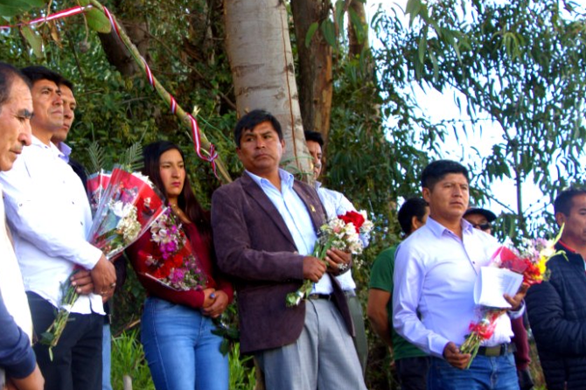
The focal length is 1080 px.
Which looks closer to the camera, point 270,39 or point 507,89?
point 270,39

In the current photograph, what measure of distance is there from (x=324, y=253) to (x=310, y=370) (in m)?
0.67

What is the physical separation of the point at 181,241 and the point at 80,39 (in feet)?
13.5

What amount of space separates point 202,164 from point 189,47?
212 cm

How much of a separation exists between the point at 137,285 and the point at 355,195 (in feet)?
9.07

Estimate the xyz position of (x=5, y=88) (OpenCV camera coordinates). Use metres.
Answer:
(-1.04, -0.38, 3.84)

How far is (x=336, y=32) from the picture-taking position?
23.3 ft

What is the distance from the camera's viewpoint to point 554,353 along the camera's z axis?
6.90 m

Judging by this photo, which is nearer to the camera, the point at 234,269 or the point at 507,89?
the point at 234,269

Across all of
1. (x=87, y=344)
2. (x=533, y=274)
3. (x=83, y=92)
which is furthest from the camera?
(x=83, y=92)

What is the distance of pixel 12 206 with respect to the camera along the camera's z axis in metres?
4.93

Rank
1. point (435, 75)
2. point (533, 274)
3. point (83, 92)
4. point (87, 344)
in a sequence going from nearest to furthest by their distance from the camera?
point (87, 344), point (533, 274), point (83, 92), point (435, 75)

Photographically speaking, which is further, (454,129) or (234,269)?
(454,129)

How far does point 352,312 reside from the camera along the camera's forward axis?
648cm

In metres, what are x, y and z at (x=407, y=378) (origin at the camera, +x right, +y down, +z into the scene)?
(0.79, 1.28, 7.67)

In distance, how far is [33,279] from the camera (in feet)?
16.1

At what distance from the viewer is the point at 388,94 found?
11.8 metres

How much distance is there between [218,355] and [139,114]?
13.3ft

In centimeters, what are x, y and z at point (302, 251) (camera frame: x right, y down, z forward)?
(5, 33, 632)

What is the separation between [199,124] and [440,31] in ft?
8.42

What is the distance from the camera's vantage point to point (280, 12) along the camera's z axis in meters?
6.93

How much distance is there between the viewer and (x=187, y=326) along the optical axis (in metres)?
6.14

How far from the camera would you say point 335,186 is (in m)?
11.2
